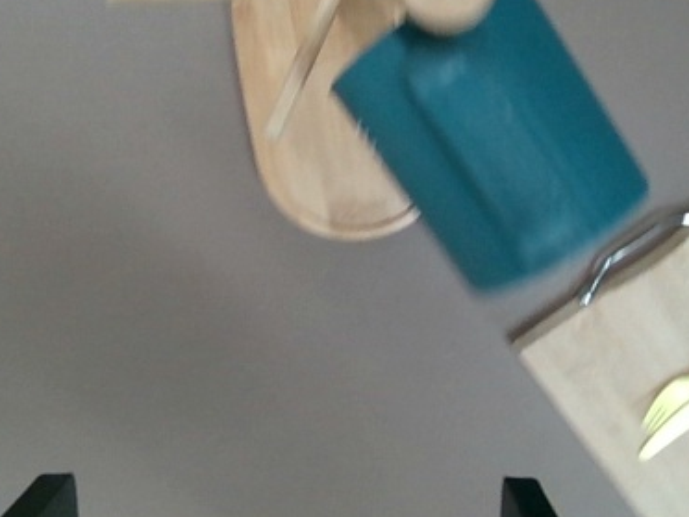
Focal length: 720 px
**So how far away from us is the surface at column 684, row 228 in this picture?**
About 537 mm.

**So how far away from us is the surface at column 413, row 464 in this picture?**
About 601 mm.

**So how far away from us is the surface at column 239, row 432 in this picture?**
About 564 mm.

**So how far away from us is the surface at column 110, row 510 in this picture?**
About 577 mm.

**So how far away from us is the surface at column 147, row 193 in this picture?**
About 477 mm.

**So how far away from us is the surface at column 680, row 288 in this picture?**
About 548 mm.

